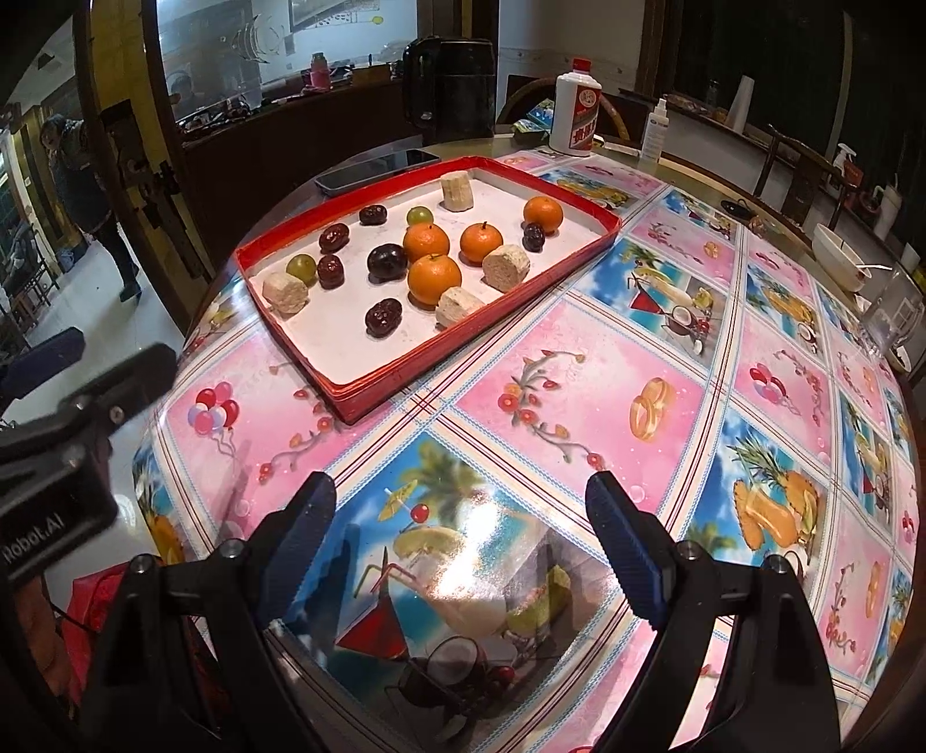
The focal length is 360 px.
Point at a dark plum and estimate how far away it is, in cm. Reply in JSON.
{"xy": [387, 261], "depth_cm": 24.3}
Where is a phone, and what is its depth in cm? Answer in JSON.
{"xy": [377, 171], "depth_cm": 39.7}
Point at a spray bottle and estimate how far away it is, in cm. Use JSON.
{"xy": [652, 136], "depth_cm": 54.2}
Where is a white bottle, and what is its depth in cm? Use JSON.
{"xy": [574, 113], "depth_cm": 43.4}
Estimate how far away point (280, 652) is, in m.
0.112
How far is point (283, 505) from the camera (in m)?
0.158
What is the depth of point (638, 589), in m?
0.070
